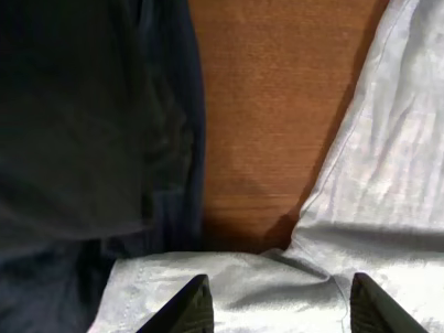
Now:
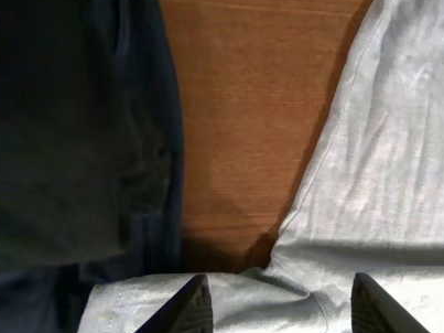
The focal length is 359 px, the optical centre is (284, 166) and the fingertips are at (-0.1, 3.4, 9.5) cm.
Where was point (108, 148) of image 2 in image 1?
[131, 123]
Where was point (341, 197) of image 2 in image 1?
[364, 180]
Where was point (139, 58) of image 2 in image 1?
[161, 32]
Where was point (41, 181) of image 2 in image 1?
[65, 156]
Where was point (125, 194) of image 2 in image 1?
[147, 171]
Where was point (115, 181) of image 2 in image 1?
[138, 158]
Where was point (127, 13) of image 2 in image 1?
out of view
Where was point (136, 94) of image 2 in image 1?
[158, 69]
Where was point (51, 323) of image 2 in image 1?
[74, 296]
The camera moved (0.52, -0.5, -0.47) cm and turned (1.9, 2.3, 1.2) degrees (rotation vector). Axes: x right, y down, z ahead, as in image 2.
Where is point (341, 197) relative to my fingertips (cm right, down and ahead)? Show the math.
Same point in image 1: (364, 180)
Lens distortion: small
Corrected for the turn = (364, 180) rotated by (-1.9, -2.3, -1.2) degrees = (350, 190)
Shift in x = 350 - 341 = 9 px, too small to triangulate
Depth by eye ≈ 24.9 cm
Right of the camera = (x - centre x) × depth / focal length = (341 - 284) × 24.9 / 359 = 4.0 cm
Down from the camera = (y - centre y) × depth / focal length = (197 - 166) × 24.9 / 359 = 2.2 cm
Offset = (right, down, depth) - fingertips = (4.0, 2.2, 24.9) - (-0.1, 3.4, 9.5) = (4.1, -1.2, 15.4) cm
Between the fingers? no
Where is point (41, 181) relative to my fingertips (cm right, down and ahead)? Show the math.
Same point in image 1: (65, 156)
Lens distortion: small
Corrected for the turn = (65, 156) rotated by (-1.9, -2.3, -1.2) degrees = (45, 173)
Shift in y = 173 - 181 = -8 px, too small to triangulate
Depth by eye ≈ 17.2 cm
Right of the camera ≈ -11.8 cm
Down from the camera ≈ 0.7 cm
Offset = (right, down, depth) - fingertips = (-11.8, 0.7, 17.2) - (-0.1, 3.4, 9.5) = (-11.7, -2.7, 7.7) cm
Between the fingers? no
